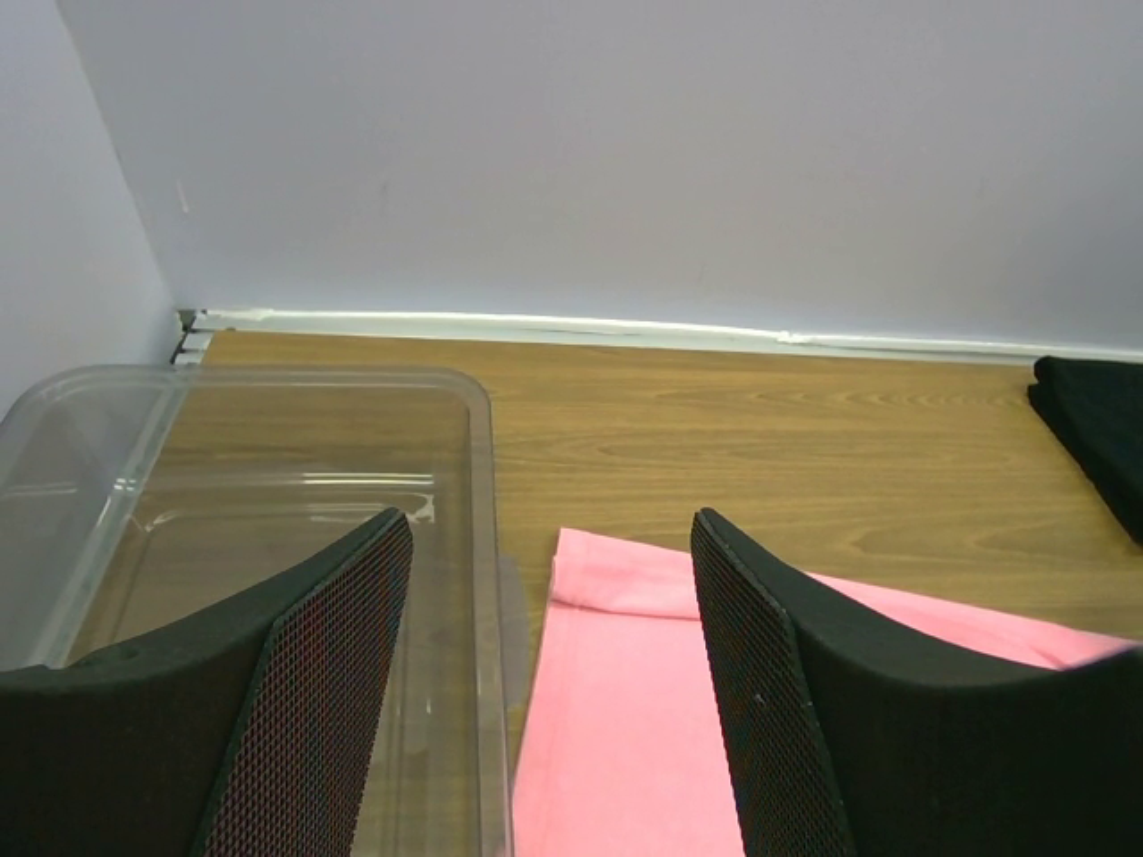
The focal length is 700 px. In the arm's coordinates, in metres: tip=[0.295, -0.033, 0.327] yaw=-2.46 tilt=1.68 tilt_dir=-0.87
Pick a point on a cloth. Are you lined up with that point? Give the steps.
Cloth: at (620, 775)
Spot straight below the gripper: below the picture
Error right in the picture ≈ 0.067 m
Error up in the picture ≈ 0.060 m
Picture right, in the arm's axes = (cos(yaw), sin(yaw)) = (cos(-2.46), sin(-2.46)) = (-0.777, -0.630)
Picture up, in the arm's axes = (-sin(yaw), cos(yaw)) = (0.630, -0.777)
Move = error right · picture right + error up · picture up = 0.067 · (-0.777, -0.630) + 0.060 · (0.630, -0.777) = (-0.014, -0.089) m
New position = tip + move = (0.295, -0.033) + (-0.014, -0.089) = (0.281, -0.122) m
Distance to move = √((-0.014)² + (-0.089)²) = 0.090 m
Lined up (within 0.02 m)? 0.090 ≥ 0.02, so no
